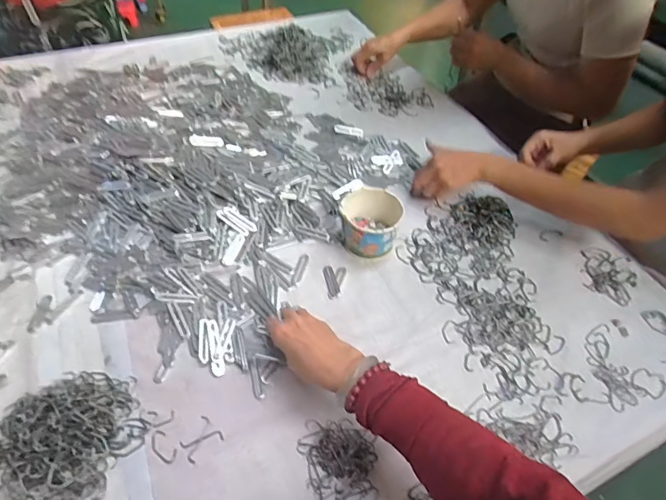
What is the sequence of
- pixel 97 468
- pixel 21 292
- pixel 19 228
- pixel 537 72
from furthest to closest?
pixel 537 72, pixel 19 228, pixel 21 292, pixel 97 468

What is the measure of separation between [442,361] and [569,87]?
2.223 ft

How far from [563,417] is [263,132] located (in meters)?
0.689

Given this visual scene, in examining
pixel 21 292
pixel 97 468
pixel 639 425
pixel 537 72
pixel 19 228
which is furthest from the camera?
pixel 537 72

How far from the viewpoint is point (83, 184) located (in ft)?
2.461

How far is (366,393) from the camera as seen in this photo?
0.439m

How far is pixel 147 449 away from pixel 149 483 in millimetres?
37

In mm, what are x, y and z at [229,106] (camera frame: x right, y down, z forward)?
(-208, -289, 917)

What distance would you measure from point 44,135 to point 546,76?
101.1 centimetres

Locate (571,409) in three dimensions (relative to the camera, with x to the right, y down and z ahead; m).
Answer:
(0.297, 0.198, 0.567)

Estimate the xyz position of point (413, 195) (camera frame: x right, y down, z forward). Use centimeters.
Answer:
(14.3, -9.6, 80.6)

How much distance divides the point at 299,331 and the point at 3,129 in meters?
0.764

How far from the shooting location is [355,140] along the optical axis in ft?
2.897

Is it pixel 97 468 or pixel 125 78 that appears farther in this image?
pixel 125 78

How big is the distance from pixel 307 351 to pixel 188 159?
0.429 m

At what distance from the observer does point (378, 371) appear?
0.453 metres

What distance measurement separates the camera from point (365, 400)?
439 mm

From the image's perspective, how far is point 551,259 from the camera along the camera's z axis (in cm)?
70.5

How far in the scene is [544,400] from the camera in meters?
0.568

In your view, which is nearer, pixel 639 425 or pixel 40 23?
pixel 639 425

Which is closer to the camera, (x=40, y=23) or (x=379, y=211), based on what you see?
(x=379, y=211)

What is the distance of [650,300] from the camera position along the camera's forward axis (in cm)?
66.6

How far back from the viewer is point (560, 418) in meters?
0.554
